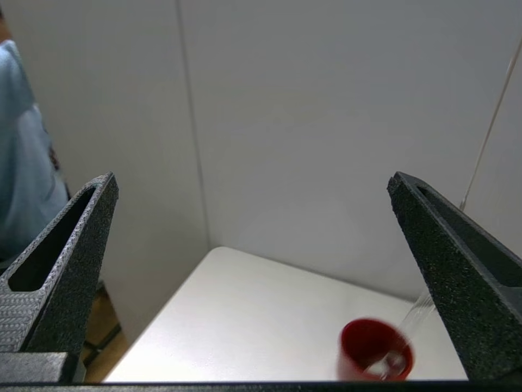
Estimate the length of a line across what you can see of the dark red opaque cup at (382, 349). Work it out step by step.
Actual size: about 8.2 cm
Endpoints: (340, 349), (412, 350)
Size in pixels = sqrt((412 - 340)^2 + (350 - 349)^2) = 72 px
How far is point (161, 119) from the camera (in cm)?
63.8
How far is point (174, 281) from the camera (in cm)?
89.2
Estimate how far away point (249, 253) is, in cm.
70.5
